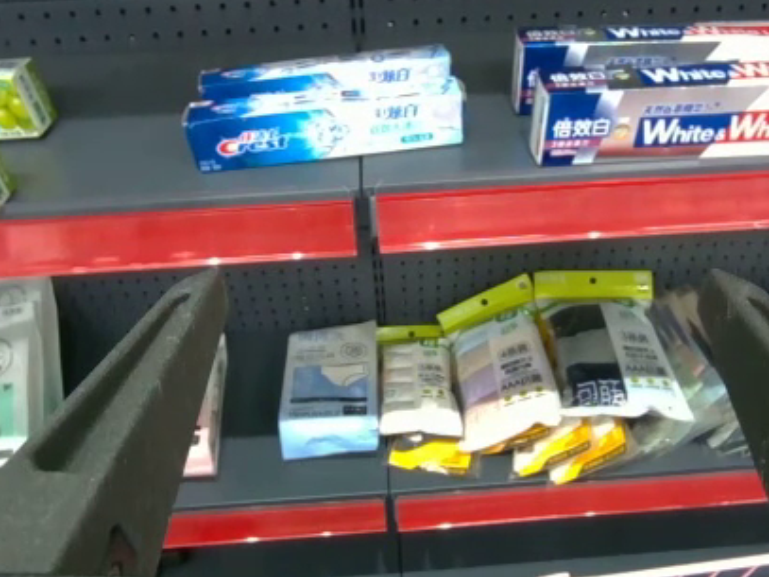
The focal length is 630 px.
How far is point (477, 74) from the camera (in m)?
0.579
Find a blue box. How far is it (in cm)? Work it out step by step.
Position in the image: (259, 131)
Opposite edges: (187, 139), (461, 108)
Span in the image = sqrt((461 - 187)^2 + (139 - 108)^2) = 276 px
True span ≈ 19.5 cm
Distance from the camera = focal length * true span / span in the image = 630 * 19.5 / 276 = 44.5 cm
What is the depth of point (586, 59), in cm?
48.2
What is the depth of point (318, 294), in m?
0.871
